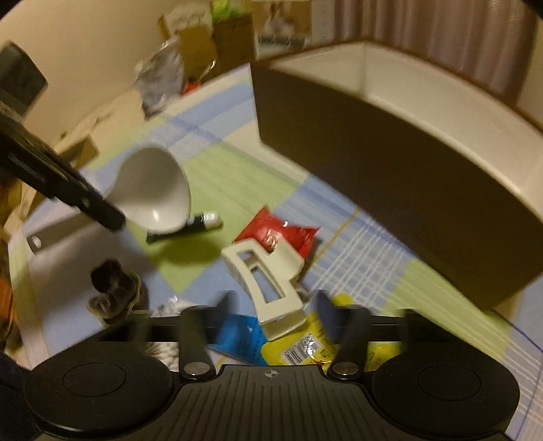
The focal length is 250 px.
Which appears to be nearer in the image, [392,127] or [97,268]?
[392,127]

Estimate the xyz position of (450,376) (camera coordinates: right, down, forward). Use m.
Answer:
(0.045, 0.036, 0.045)

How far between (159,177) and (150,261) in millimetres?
96

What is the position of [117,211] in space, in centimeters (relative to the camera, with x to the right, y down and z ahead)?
(-12.3, -1.8, 17.4)

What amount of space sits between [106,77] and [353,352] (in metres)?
1.834

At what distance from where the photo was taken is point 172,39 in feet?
2.634

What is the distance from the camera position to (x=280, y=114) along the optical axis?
0.832ft

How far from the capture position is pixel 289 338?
0.168m

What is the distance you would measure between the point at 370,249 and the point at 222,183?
0.180 metres

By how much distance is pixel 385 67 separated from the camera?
32.4 cm

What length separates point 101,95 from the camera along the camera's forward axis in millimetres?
1184

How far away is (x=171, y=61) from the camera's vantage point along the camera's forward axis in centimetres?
88.6

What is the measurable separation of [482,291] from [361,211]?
0.493ft

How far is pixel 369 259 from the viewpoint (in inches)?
8.75

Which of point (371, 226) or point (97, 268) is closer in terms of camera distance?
point (97, 268)

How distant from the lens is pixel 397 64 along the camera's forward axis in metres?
0.302

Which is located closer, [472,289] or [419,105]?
[472,289]
